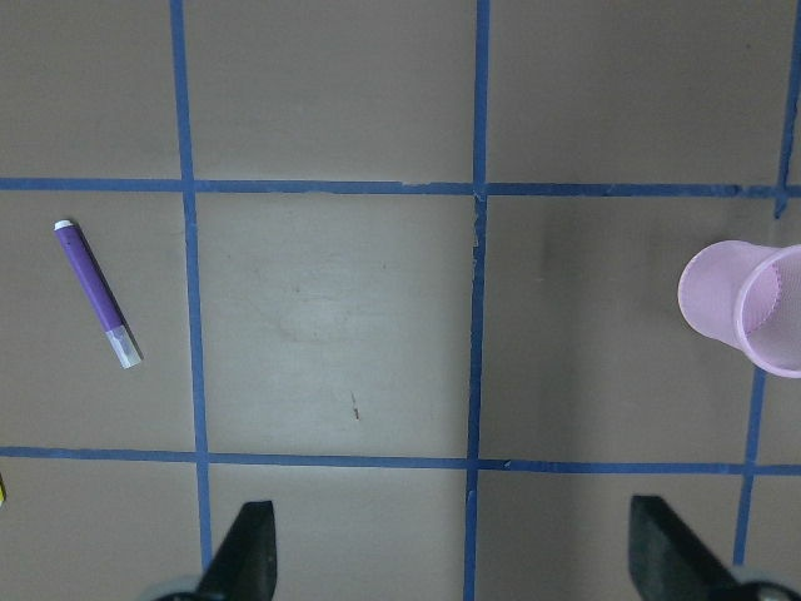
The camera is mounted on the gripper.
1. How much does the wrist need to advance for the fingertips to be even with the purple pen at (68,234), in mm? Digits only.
326
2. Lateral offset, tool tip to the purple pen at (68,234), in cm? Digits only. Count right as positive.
-29.2
